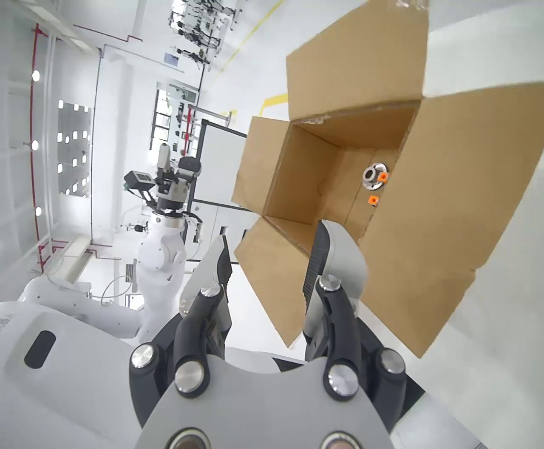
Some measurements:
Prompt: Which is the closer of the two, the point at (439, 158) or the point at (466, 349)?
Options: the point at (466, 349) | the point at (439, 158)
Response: the point at (439, 158)

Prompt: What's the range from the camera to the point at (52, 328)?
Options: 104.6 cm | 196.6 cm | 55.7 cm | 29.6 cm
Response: 29.6 cm

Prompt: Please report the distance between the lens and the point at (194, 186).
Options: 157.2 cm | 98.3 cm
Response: 98.3 cm

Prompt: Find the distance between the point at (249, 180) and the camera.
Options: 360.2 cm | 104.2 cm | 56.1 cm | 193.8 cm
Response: 56.1 cm

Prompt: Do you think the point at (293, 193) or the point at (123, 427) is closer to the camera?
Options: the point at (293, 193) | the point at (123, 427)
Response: the point at (123, 427)

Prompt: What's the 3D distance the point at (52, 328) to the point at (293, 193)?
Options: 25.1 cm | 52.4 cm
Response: 52.4 cm

